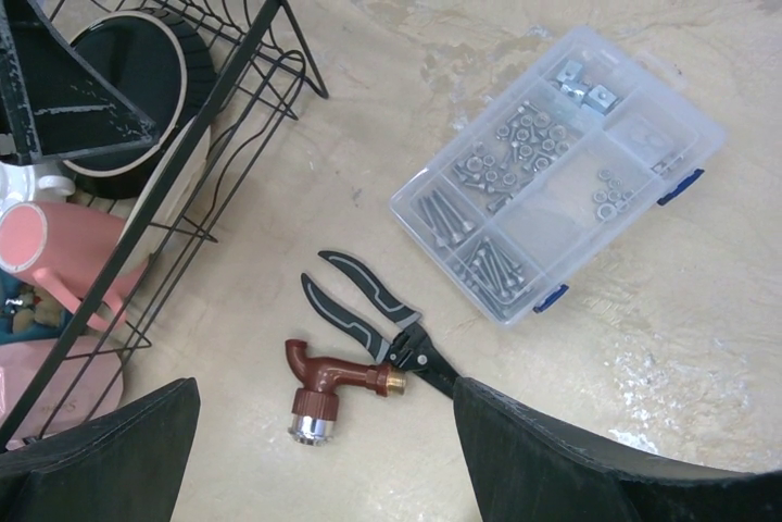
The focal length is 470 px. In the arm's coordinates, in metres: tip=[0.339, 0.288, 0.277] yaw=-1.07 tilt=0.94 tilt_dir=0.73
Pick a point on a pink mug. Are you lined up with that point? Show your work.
Pink mug: at (54, 241)
Spot straight below the gripper: (415, 362)
Gap right in the picture ≈ -0.262 m
Gap up in the picture ≈ 0.093 m
Picture right, in the arm's axes = (cos(yaw), sin(yaw)) = (cos(-1.07), sin(-1.07)) = (0.480, -0.877)
Picture up, in the arm's axes = (-sin(yaw), cos(yaw)) = (0.877, 0.480)
Move = gap right × picture right + gap up × picture up = -0.262 × (0.480, -0.877) + 0.093 × (0.877, 0.480) = (-0.044, 0.274) m
Goal = tip + move = (0.339, 0.288) + (-0.044, 0.274) = (0.295, 0.562) m
Length of the move = √((-0.044)² + 0.274²) = 0.278 m
Lined up (within 0.02 m)? 0.278 ≥ 0.02, so no
